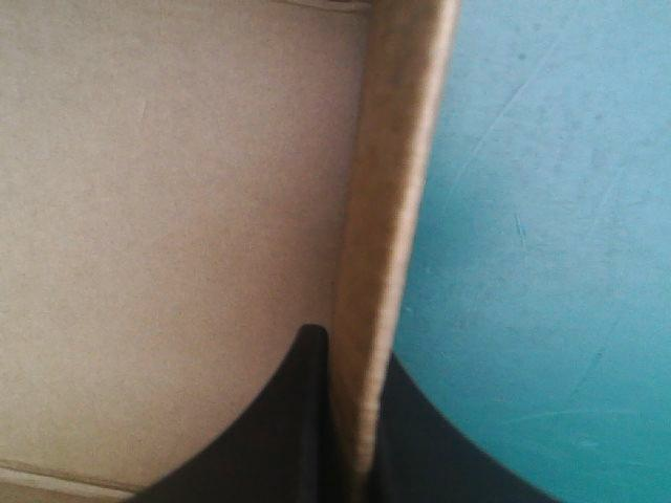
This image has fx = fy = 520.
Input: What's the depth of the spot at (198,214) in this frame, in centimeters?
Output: 16.6
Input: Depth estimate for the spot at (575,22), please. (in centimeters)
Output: 16.0
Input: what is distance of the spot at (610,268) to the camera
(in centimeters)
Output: 17.7
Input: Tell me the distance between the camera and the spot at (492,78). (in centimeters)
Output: 16.6
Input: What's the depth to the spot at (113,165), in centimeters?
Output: 16.5
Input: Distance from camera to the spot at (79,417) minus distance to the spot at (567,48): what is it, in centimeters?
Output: 2.5
